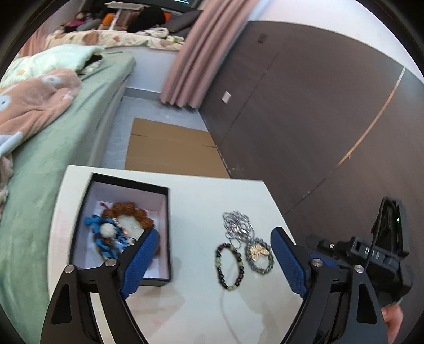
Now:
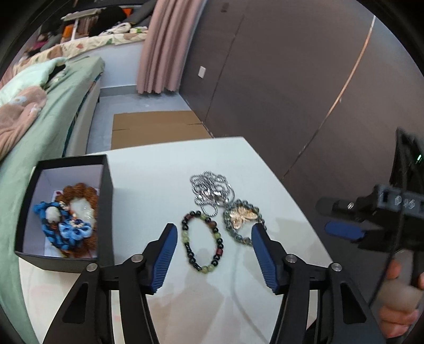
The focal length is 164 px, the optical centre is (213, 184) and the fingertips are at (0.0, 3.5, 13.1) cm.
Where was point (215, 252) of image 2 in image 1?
[238, 276]
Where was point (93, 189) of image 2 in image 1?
[145, 211]
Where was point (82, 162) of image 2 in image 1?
[143, 187]
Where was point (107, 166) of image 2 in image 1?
[168, 197]
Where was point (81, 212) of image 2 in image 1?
[131, 231]
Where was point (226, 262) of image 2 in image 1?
[245, 284]
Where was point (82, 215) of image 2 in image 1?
[133, 234]
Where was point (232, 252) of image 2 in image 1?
[249, 277]
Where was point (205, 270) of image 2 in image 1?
[230, 288]
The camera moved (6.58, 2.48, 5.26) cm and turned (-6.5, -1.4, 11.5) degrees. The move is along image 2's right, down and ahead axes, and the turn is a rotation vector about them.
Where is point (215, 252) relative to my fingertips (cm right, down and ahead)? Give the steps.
Match in image 1: (238, 276)
Lens distortion: too large to triangulate
Depth by eye ~ 17.9 cm
Right of the camera ~ 0.2 cm
Down from the camera ~ 8.0 cm
From the fingertips = (right, down, depth) - fingertips = (0.2, 8.0, 17.9) - (0.0, 3.5, 13.1) = (0.2, 4.5, 4.8) cm
Would closing now pinch that exact spot? no
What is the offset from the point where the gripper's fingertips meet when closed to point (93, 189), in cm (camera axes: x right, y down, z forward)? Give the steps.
Match in image 1: (145, 211)
Lens distortion: too large to triangulate
Depth by eye ~ 16.2 cm
Right of the camera ~ -14.7 cm
Down from the camera ~ 0.7 cm
From the fingertips = (right, down, depth) - fingertips = (-14.7, 0.7, 16.2) - (0.0, 3.5, 13.1) = (-14.7, -2.8, 3.1) cm
Would closing now pinch that exact spot? no
